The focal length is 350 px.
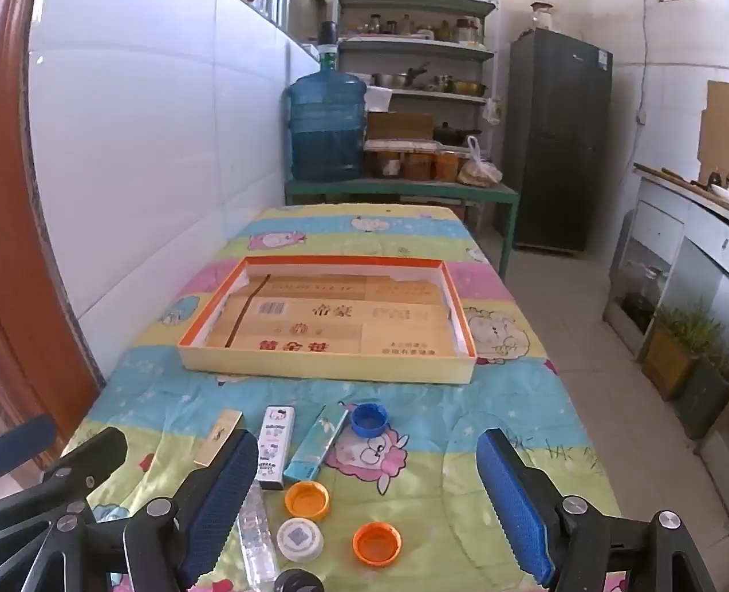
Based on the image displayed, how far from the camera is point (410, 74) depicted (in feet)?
6.262

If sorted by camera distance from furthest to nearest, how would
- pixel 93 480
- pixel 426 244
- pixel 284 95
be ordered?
1. pixel 284 95
2. pixel 426 244
3. pixel 93 480

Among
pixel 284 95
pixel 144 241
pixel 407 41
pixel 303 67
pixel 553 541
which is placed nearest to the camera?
pixel 553 541

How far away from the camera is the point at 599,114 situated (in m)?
1.625

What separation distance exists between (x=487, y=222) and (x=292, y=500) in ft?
8.398

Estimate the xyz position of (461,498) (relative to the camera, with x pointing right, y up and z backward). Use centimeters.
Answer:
(7.1, -14.5, -22.0)

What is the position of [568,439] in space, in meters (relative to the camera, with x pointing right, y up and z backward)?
(0.186, -0.124, -0.262)

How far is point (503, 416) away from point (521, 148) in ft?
6.718

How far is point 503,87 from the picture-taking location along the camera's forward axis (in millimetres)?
1876

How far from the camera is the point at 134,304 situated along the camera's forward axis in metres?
0.395

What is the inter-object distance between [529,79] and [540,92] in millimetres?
106

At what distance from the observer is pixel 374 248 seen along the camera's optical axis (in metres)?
0.637

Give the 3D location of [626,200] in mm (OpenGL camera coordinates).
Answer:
(1639, 669, -1738)

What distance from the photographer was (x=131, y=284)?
0.391 m

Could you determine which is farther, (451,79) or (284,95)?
(451,79)

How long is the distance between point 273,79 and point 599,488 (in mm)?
1174

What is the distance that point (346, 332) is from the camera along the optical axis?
39.6cm

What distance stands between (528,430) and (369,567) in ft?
0.604

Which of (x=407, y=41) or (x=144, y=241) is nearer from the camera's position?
(x=144, y=241)

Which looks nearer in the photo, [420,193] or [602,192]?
[420,193]

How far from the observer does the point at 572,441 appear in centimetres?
25.9

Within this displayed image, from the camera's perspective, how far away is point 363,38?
1740mm

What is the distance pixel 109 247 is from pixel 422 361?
38.0cm
